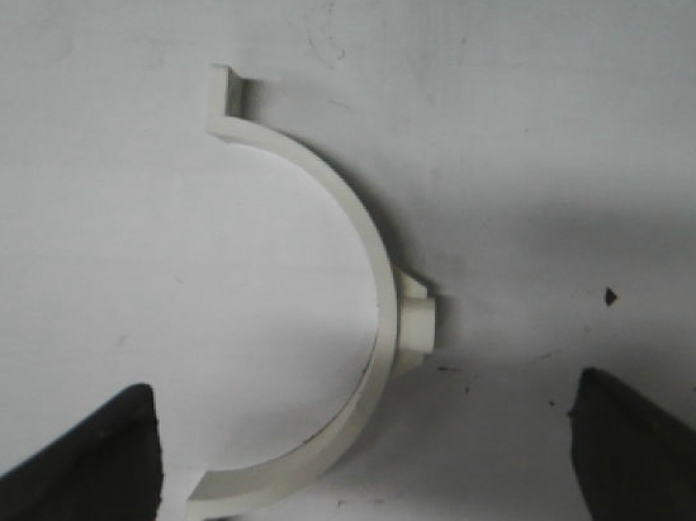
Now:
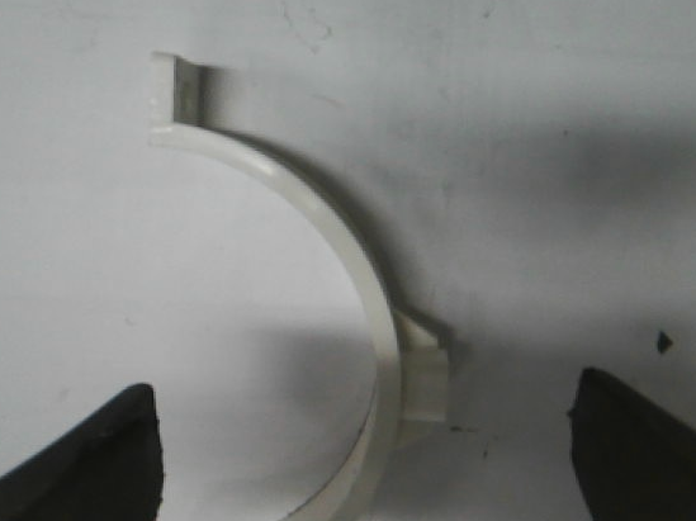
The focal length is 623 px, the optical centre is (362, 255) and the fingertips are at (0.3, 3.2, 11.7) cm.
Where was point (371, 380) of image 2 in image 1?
[374, 327]
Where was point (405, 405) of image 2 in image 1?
[399, 339]
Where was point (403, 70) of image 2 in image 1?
[400, 82]
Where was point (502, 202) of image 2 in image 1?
[478, 184]
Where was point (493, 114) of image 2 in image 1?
[470, 116]
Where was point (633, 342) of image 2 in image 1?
[585, 297]
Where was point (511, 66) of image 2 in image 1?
[483, 80]
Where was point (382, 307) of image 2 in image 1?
[383, 260]
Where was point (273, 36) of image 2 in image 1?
[300, 55]
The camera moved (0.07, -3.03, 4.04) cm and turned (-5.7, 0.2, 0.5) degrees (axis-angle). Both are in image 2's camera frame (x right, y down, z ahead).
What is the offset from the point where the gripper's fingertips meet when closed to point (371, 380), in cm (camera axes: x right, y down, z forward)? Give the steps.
Match in image 1: (374, 327)
Lens distortion: small
Without the rotation = (374, 327) rotated by (5.7, -0.2, -0.5) degrees = (372, 265)
Shift in y = 265 − 380 = -115 px
Pixels from centre = 265 − 255 = 10 px
Depth = (focal length × move down − pixels from centre × move ahead) ÷ shift = (623 × (-3.03) − 10 × 4.04) ÷ (-115) = (-1887.69 − 40.4) ÷ (-115) = -1928.09 ÷ (-115) = 16.8 cm
Right of the camera = (x − centre x) × depth ÷ focal length = (371 − 362) × 16.8 ÷ 623 = 0.2 cm
Down from the camera = (y − centre y) × depth ÷ focal length = (380 − 255) × 16.8 ÷ 623 = 3.4 cm
From the fingertips = (right, down, depth) − fingertips = (0.2, 3.4, 16.8) − (0.3, 3.2, 11.7) = (-0.1, 0.2, 5.1) cm
Would the fingertips close on that exact spot? no
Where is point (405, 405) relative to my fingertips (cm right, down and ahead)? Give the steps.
Match in image 1: (399, 339)
Lens distortion: small
Without the rotation = (399, 339) rotated by (5.7, -0.2, -0.5) degrees = (397, 276)
Shift in y = 276 − 405 = -129 px
Pixels from centre = 276 − 255 = 21 px
Depth = (focal length × move down − pixels from centre × move ahead) ÷ shift = (623 × (-3.03) − 21 × 4.04) ÷ (-129) = (-1887.69 − 84.84) ÷ (-129) = -1972.53 ÷ (-129) = 15.3 cm
Right of the camera = (x − centre x) × depth ÷ focal length = (405 − 362) × 15.3 ÷ 623 = 1.1 cm
Down from the camera = (y − centre y) × depth ÷ focal length = (405 − 255) × 15.3 ÷ 623 = 3.7 cm
From the fingertips = (right, down, depth) − fingertips = (1.1, 3.7, 15.3) − (0.3, 3.2, 11.7) = (0.8, 0.5, 3.6) cm
Would the fingertips close on that exact spot? no
